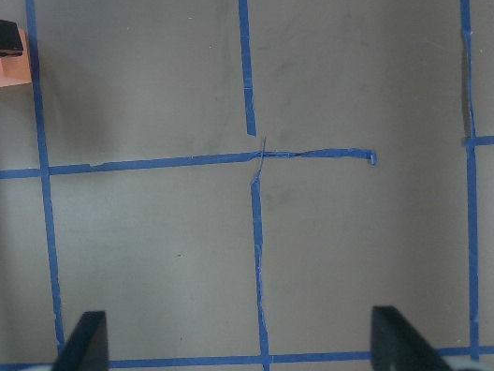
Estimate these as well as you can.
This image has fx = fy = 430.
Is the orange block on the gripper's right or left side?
Left.
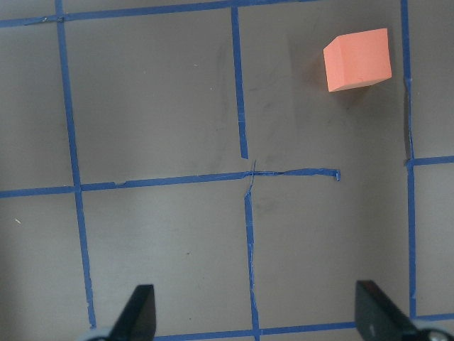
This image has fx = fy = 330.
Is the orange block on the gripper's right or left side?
Right.
